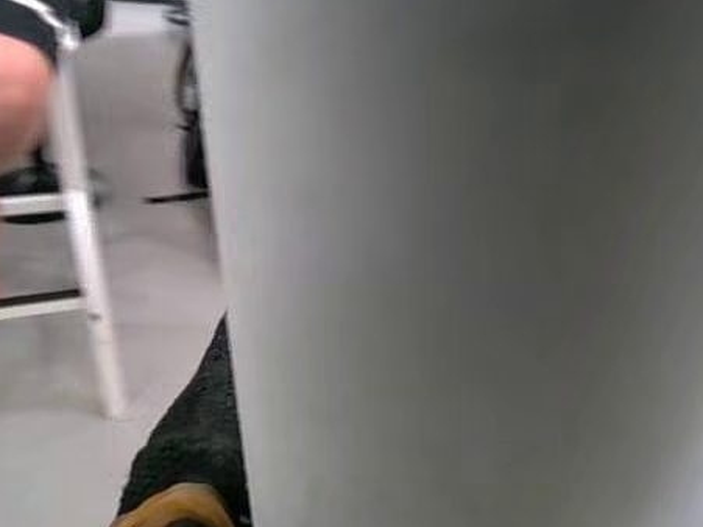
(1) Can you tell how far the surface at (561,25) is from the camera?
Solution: It's 1.5in away.
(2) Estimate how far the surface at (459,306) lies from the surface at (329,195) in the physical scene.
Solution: Straight line: 0.5in.
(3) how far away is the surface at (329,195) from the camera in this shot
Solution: The surface at (329,195) sits about 1.9in away.
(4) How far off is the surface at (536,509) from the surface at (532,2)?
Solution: It comes to 1.7in.
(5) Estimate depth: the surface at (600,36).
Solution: Maybe 1.5in.
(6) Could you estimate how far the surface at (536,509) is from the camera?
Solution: The surface at (536,509) sits about 2.2in away.
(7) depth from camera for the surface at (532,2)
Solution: That's 1.5in.
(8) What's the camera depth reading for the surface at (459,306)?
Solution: That's 1.8in.
